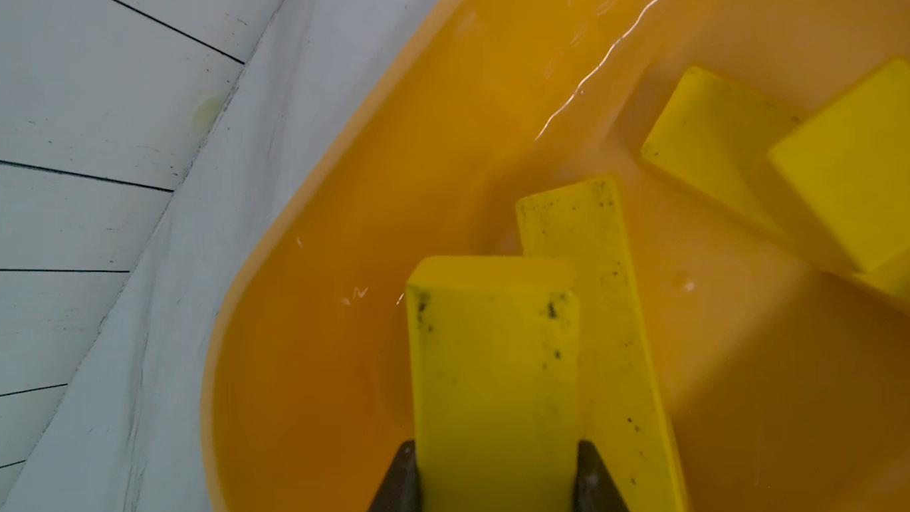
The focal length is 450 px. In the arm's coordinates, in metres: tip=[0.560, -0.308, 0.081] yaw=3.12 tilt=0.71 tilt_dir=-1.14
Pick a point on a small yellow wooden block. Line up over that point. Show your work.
Small yellow wooden block: pixel (492, 310)
Going straight down, the gripper lands at: (489, 461)
Error right in the picture ≈ 0.010 m
Error up in the picture ≈ 0.031 m
Picture right, in the arm's axes = (cos(yaw), sin(yaw)) = (cos(3.12), sin(3.12)) = (-1.000, 0.022)
Picture up, in the arm's axes = (-sin(yaw), cos(yaw)) = (-0.022, -1.000)
Move = error right × picture right + error up × picture up = 0.010 × (-1.000, 0.022) + 0.031 × (-0.022, -1.000) = (-0.011, -0.031) m
Target = tip + move = (0.560, -0.308) + (-0.011, -0.031) = (0.549, -0.339) m
Length of the move = √((-0.011)² + (-0.031)²) = 0.033 m
Lined up before moving (within 0.02 m)? 0.033 ≥ 0.02, so no
